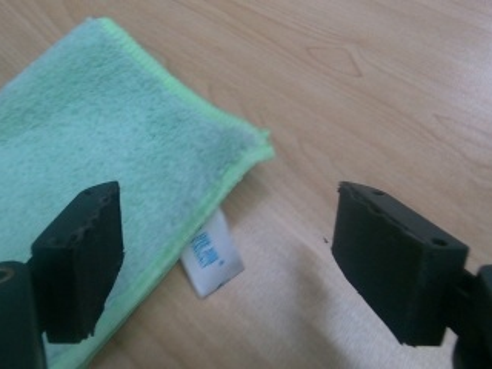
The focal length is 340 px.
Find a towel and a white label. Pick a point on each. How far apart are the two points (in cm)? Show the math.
Towel: pixel (94, 120), depth ≈ 15.2 cm
White label: pixel (212, 262), depth ≈ 12.9 cm
Offset across the image ≈ 7.9 cm
Depth offset = 15.2 - 12.9 = 2.3 cm
Distance = √(offset across the image² + depth offset²) = √(7.9² + 2.3²) = 8.2 cm
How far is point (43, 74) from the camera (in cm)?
15.3
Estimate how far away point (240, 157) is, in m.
0.128
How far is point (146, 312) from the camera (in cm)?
12.5
